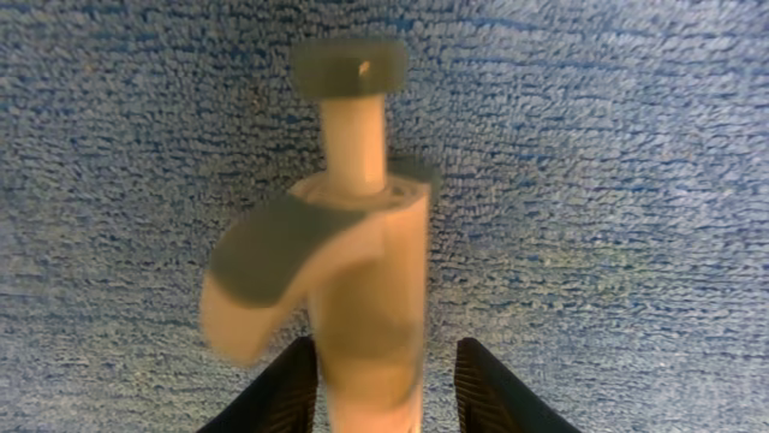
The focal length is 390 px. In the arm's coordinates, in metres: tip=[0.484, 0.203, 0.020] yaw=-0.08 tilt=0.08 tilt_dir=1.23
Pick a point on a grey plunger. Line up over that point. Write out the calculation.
Grey plunger: at (350, 66)
Where the gripper would land: (377, 361)
Error right in the image: about -0.004 m
Error up in the image: about 0.068 m
Image right, in the arm's axes = (cos(yaw), sin(yaw)) = (cos(-0.08), sin(-0.08)) = (0.997, -0.080)
Image up, in the arm's axes = (-sin(yaw), cos(yaw)) = (0.080, 0.997)
Move = error right * image right + error up * image up = -0.004 * (0.997, -0.080) + 0.068 * (0.080, 0.997) = (0.001, 0.068) m
Target = tip + move = (0.484, 0.203) + (0.001, 0.068) = (0.485, 0.271) m
Length of the move = sqrt(0.001^2 + 0.068^2) = 0.068 m
Lined up before moving (within 0.02 m)? 0.068 >= 0.02, so no
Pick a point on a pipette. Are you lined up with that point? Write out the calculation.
Pipette: at (365, 300)
Where the gripper would land: (377, 361)
Error right in the image: about -0.002 m
Error up in the image: about 0.018 m
Image right, in the arm's axes = (cos(yaw), sin(yaw)) = (cos(-0.08), sin(-0.08)) = (0.997, -0.080)
Image up, in the arm's axes = (-sin(yaw), cos(yaw)) = (0.080, 0.997)
Move = error right * image right + error up * image up = -0.002 * (0.997, -0.080) + 0.018 * (0.080, 0.997) = (-0.001, 0.018) m
Target = tip + move = (0.484, 0.203) + (-0.001, 0.018) = (0.483, 0.221) m
Length of the move = sqrt((-0.001)^2 + 0.018^2) = 0.018 m
Lined up (within 0.02 m)? 0.018 < 0.02, so yes
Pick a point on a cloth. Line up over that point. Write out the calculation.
Cloth: at (625, 181)
Where the gripper would land: (377, 361)
Error right in the image: about 0.065 m
Error up in the image: about 0.039 m
Image right, in the arm's axes = (cos(yaw), sin(yaw)) = (cos(-0.08), sin(-0.08)) = (0.997, -0.080)
Image up, in the arm's axes = (-sin(yaw), cos(yaw)) = (0.080, 0.997)
Move = error right * image right + error up * image up = 0.065 * (0.997, -0.080) + 0.039 * (0.080, 0.997) = (0.068, 0.034) m
Target = tip + move = (0.484, 0.203) + (0.068, 0.034) = (0.552, 0.237) m
Length of the move = sqrt(0.068^2 + 0.034^2) = 0.076 m
Lined up before moving (within 0.02 m)? 0.076 >= 0.02, so no
